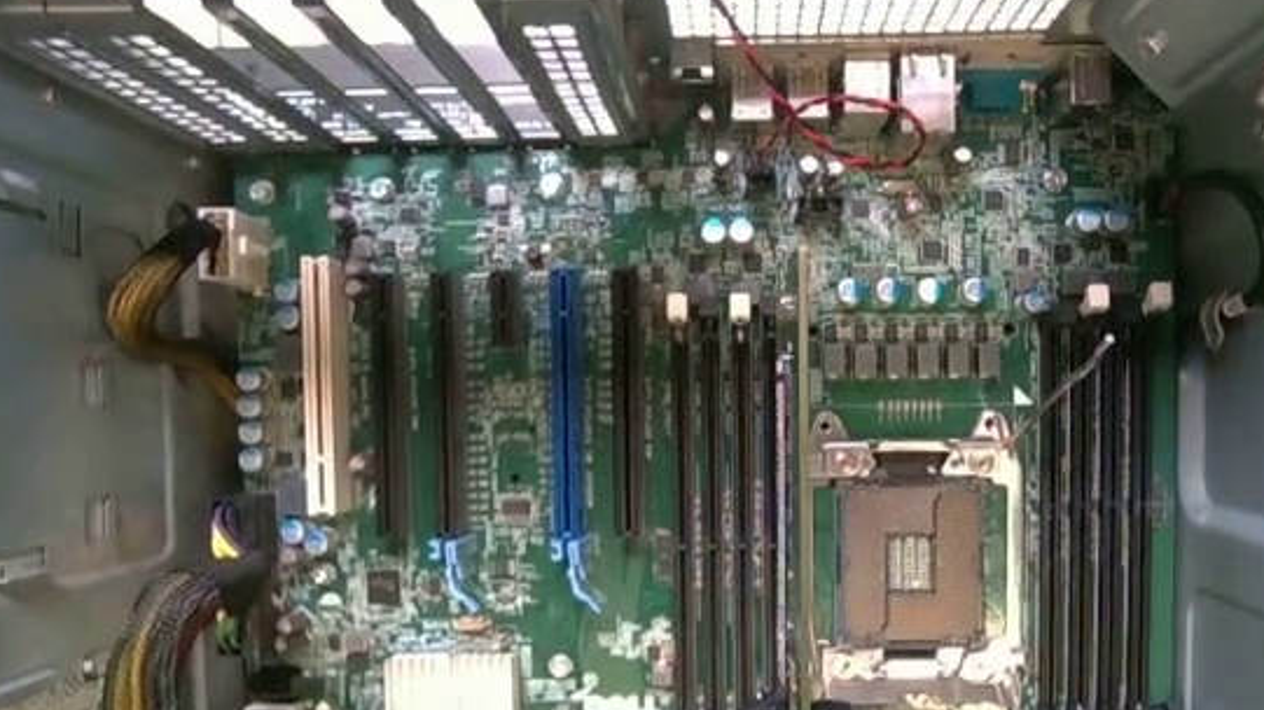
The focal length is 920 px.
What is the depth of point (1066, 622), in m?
0.31
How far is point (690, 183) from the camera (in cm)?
31.1
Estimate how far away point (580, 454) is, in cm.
31.6
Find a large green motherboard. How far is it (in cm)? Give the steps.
Pixel: (634, 440)
Opposite edges: (281, 530), (1172, 450)
Apparent span = sqrt((1172 - 281)^2 + (530 - 450)^2) = 895 px
True span ≈ 30.5 cm
Distance from the camera = focal length * true span / apparent span = 920 * 30.5 / 895 = 31.4 cm
